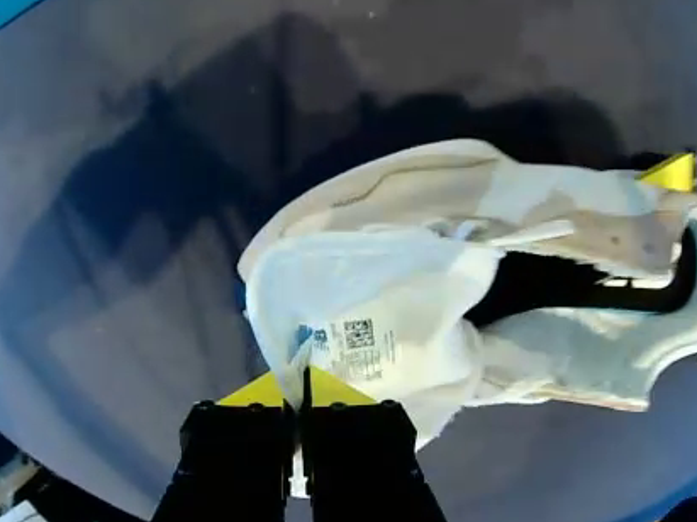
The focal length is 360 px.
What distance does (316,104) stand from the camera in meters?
0.187

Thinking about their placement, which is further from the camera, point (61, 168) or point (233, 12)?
point (61, 168)

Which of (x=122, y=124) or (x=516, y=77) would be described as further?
(x=122, y=124)

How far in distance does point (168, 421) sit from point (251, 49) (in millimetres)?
302

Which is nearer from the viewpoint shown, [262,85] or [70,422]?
[262,85]

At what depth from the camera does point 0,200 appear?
0.232 metres

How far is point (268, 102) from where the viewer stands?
18.9 centimetres

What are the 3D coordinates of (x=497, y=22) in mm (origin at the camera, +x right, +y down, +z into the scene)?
(93, -134, 162)

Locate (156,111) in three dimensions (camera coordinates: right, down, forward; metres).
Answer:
(-0.124, -0.098, 0.195)

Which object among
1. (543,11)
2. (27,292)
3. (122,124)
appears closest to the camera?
(543,11)

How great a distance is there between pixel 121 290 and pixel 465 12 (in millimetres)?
305

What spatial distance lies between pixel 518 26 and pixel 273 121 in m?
0.160

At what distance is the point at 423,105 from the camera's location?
18.2 centimetres

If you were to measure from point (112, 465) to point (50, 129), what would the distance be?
37.9 centimetres

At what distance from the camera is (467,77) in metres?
0.174

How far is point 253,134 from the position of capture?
0.195m

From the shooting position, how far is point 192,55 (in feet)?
0.602

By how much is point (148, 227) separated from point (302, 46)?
157 mm

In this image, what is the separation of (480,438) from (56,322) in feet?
1.266

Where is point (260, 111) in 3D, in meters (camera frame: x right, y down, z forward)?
(-0.050, -0.087, 0.191)

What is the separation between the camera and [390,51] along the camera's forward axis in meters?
0.175

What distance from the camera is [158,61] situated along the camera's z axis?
186mm

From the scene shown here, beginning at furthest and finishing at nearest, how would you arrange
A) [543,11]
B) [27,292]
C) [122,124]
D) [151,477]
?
1. [151,477]
2. [27,292]
3. [122,124]
4. [543,11]
